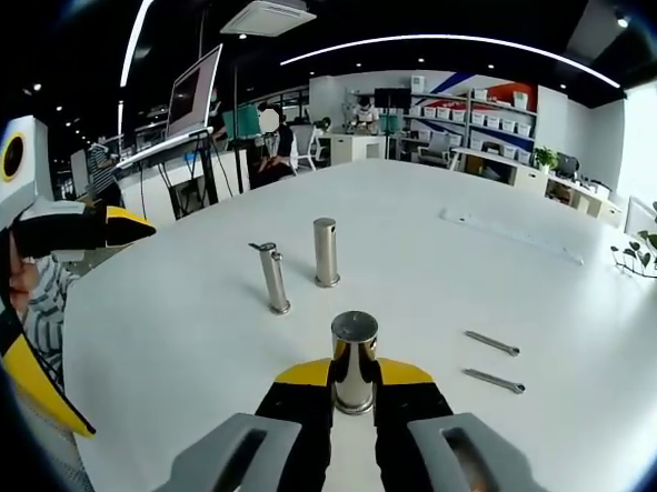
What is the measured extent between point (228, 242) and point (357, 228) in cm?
19.0

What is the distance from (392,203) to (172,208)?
1818 mm

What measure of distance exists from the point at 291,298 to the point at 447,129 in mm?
5141

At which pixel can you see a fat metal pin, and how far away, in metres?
(354, 360), 0.096 metres

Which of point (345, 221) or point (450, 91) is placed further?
point (450, 91)

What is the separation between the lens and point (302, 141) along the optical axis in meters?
2.36

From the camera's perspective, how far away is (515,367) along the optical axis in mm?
120

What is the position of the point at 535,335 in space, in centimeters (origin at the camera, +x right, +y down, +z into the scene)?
(18.8, 8.0, 13.9)

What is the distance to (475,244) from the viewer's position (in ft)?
0.95

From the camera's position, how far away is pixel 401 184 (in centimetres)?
58.0

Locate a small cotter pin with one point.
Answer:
(493, 342)

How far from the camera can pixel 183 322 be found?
0.18 meters

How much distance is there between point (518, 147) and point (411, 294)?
5.03 metres

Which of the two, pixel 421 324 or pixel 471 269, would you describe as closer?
pixel 421 324

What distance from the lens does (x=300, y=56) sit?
148.66 inches

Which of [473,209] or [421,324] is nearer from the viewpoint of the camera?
[421,324]

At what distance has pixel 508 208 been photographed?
448mm

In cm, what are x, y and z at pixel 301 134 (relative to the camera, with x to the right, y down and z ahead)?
(-30.2, -121.7, 236.3)

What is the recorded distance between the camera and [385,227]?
34.5cm
